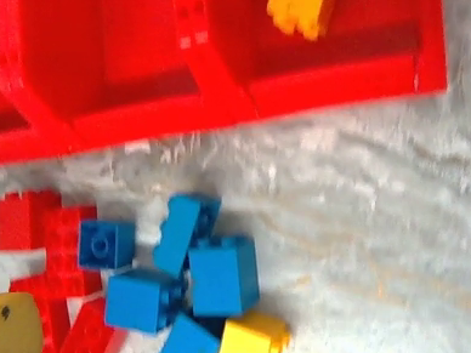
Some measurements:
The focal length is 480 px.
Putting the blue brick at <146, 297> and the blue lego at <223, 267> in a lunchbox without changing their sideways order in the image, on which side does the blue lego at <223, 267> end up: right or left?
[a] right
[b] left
a

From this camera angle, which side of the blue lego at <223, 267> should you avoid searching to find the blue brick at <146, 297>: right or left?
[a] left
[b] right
b

